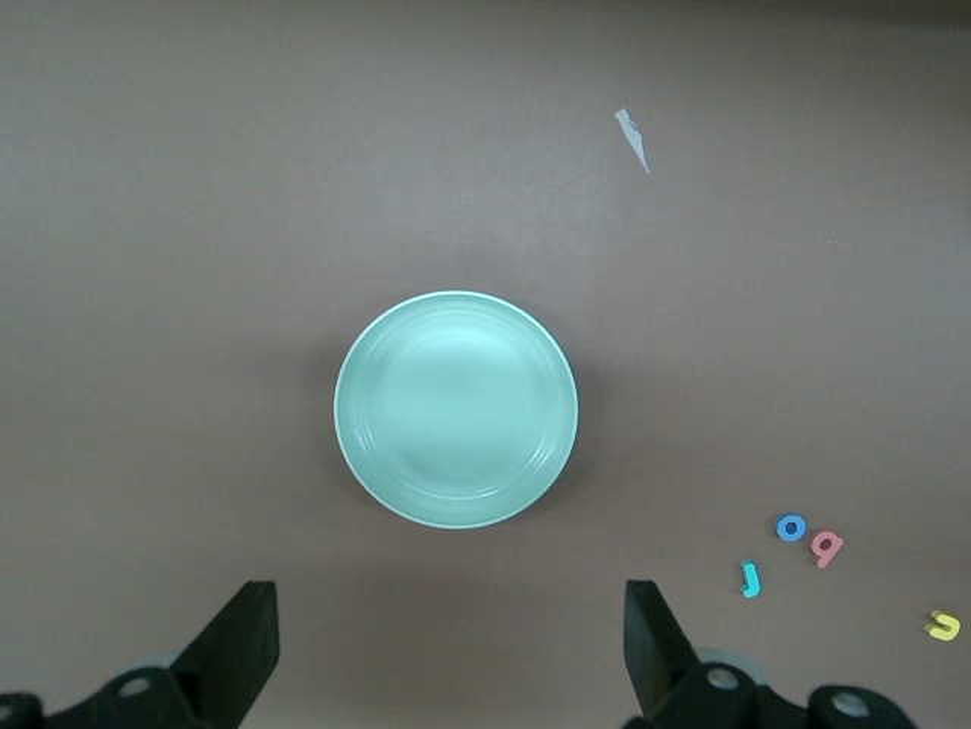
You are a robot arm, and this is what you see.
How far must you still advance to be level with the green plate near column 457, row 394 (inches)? 13.2
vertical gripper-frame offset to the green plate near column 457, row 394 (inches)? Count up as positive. +0.5
